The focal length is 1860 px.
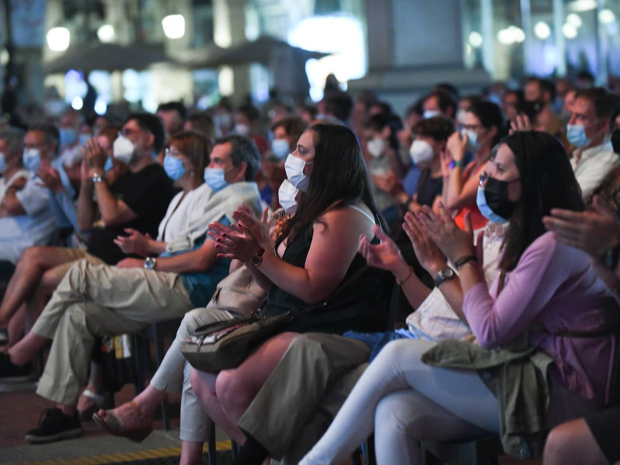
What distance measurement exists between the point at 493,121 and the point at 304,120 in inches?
191

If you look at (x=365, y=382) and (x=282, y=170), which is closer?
(x=365, y=382)

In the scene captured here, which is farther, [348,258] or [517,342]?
[348,258]

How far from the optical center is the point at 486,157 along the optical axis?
10.6 metres

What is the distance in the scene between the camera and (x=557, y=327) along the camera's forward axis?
17.7ft

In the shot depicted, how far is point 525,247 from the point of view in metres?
5.55

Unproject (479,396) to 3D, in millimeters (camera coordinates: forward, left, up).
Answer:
(5405, -491, -476)

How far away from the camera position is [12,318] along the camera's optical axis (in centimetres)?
1177

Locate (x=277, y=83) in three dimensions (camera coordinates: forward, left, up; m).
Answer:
(36.32, 0.63, 2.91)

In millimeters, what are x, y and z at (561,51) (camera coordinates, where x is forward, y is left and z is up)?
(60469, -8184, 5882)

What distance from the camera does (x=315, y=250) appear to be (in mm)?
6709

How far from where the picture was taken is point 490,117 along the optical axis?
1088cm

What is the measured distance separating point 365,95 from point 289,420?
1565cm

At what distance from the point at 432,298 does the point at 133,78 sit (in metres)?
72.3

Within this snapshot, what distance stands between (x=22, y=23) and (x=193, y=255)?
3170cm

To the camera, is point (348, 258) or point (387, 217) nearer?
point (348, 258)

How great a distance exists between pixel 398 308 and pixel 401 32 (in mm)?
15846

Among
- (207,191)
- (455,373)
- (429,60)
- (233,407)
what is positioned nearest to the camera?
(455,373)

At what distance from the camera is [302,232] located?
703cm

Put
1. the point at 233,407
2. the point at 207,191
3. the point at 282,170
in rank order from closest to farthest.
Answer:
the point at 233,407 → the point at 207,191 → the point at 282,170

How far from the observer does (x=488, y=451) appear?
5.35 meters

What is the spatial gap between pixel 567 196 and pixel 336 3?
65.3 m

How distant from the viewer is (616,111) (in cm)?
885
